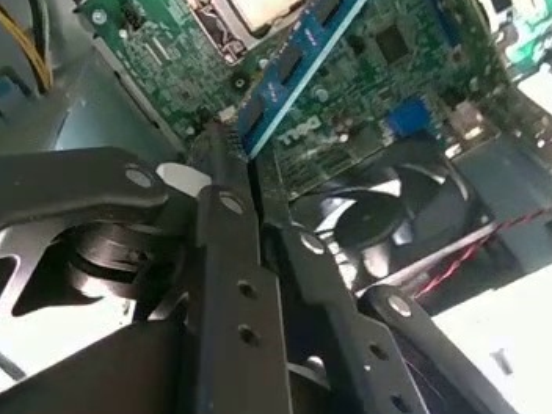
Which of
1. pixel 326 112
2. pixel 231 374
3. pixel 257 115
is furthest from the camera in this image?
pixel 326 112

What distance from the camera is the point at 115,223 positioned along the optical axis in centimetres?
10.9

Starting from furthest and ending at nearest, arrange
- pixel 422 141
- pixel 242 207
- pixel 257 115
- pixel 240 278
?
pixel 422 141 > pixel 257 115 > pixel 242 207 > pixel 240 278

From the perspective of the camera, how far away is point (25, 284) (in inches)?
3.82

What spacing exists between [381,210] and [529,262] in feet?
0.225

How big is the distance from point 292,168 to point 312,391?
1.005ft

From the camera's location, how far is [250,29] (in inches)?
13.42

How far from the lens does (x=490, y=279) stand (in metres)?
0.262

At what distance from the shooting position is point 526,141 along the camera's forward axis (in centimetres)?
33.5

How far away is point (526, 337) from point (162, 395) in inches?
19.25

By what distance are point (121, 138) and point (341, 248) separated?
4.81 inches

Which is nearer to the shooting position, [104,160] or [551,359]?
[104,160]

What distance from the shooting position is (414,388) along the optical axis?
9.4 cm

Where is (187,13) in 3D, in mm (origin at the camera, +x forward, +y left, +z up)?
(336, 49, 106)

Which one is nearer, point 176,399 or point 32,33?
point 176,399

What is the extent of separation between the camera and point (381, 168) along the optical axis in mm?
335

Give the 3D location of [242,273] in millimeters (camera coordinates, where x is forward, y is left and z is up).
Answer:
(101, 6, -11)

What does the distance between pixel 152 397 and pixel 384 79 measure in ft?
1.054

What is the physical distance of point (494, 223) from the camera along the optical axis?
0.257 m

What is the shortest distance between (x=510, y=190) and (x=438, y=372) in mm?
228

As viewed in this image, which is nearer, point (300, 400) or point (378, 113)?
point (300, 400)

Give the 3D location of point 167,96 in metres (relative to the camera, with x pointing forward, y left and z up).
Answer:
(0.359, 0.064, 0.065)

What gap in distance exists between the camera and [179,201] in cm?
12.4
